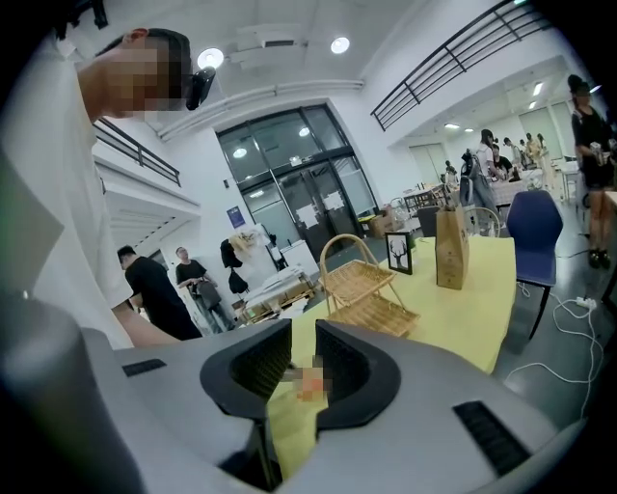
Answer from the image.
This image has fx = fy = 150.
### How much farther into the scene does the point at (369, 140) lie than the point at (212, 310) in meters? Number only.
1.02

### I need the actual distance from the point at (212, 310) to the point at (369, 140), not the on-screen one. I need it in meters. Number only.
6.14

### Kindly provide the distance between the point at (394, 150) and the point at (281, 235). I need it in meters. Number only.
4.61

